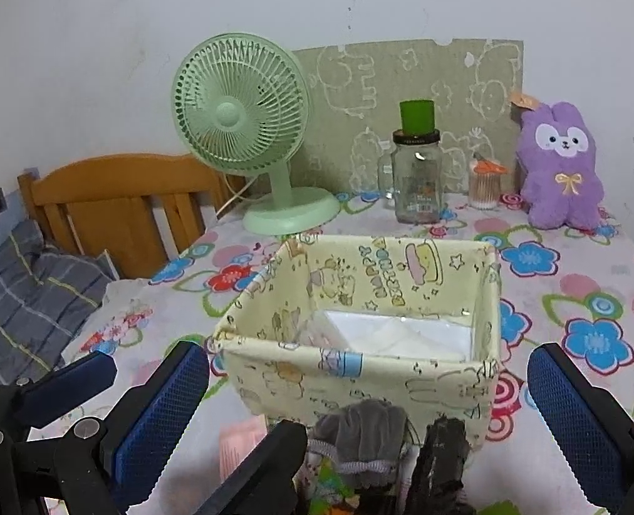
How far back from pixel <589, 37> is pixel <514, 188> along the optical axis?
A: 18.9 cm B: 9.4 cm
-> A
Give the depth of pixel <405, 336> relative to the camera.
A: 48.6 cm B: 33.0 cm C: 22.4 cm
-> B
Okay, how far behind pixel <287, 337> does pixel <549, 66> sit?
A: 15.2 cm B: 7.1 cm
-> A
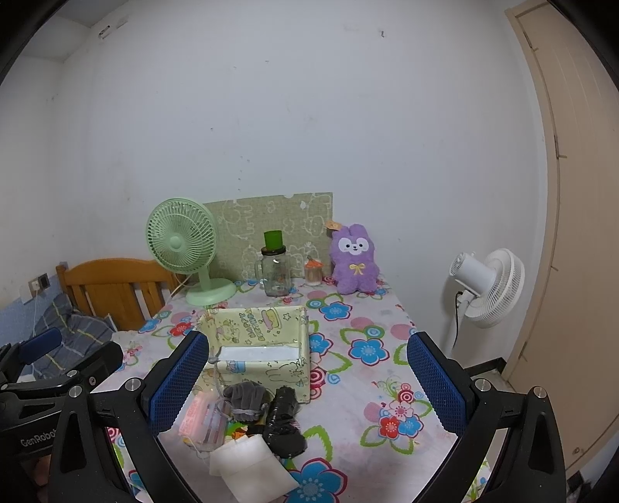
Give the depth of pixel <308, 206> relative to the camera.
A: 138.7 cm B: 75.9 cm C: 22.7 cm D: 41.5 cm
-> B
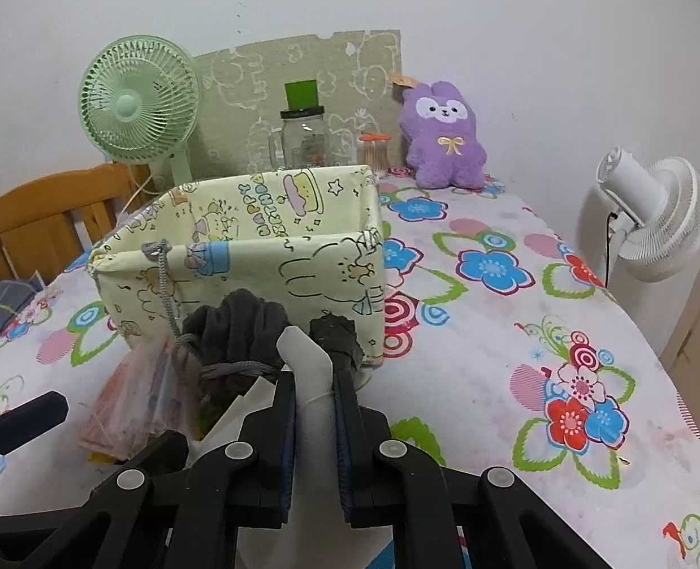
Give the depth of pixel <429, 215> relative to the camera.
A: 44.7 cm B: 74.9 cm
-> A
